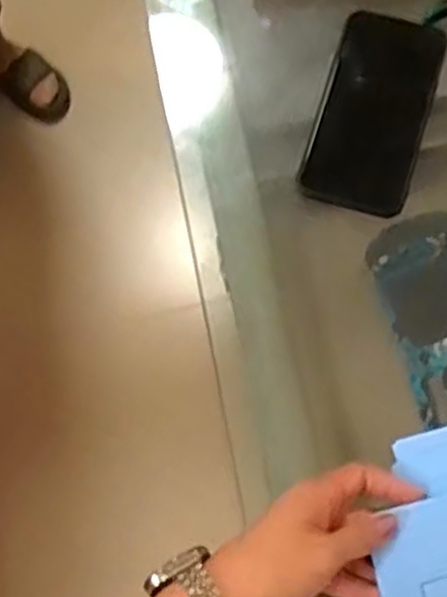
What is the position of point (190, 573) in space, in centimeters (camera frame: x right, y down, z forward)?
(-1.7, 14.5, 43.2)

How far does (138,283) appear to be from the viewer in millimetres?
1623

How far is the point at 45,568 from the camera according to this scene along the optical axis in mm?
1611

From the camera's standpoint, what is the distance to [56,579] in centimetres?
160.6

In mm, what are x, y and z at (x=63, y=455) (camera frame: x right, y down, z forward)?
(-316, 312, 1639)

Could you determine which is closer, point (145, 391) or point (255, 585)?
point (255, 585)

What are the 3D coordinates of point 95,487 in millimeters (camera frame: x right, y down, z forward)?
(-253, 375, 1635)

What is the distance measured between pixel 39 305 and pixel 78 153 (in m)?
0.31

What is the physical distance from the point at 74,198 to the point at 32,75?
242 millimetres

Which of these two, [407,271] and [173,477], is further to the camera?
[173,477]

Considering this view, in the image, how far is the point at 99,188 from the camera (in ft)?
5.35

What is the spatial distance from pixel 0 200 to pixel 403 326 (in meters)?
0.82

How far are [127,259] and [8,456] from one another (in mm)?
454

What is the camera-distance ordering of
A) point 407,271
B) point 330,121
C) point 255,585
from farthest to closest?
point 407,271, point 330,121, point 255,585

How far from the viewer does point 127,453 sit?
1629 millimetres

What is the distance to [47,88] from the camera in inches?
62.76

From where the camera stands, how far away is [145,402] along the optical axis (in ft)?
5.37

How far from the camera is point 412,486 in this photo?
50.9cm

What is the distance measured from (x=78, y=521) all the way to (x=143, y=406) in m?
0.26

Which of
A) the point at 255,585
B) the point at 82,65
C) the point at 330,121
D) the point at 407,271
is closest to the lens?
the point at 255,585

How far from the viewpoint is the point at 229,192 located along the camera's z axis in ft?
1.98

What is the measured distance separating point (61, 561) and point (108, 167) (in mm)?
779

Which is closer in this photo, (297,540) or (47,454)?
(297,540)
